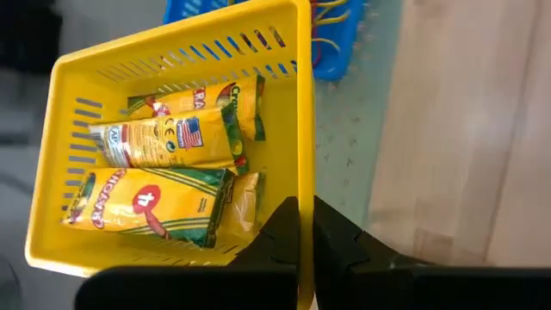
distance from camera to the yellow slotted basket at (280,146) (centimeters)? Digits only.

15.4

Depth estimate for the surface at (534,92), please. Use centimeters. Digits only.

28.2

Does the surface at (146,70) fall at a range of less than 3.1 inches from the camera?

no

